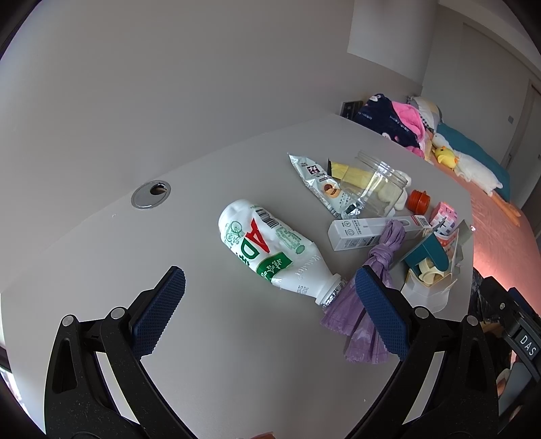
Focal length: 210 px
pixel of the table ... (101, 243)
the spot at (384, 141) distance to camera ... 19.2 in
the spot at (256, 172) distance from lens ... 12.9 in
pixel of the white drink bottle ... (271, 250)
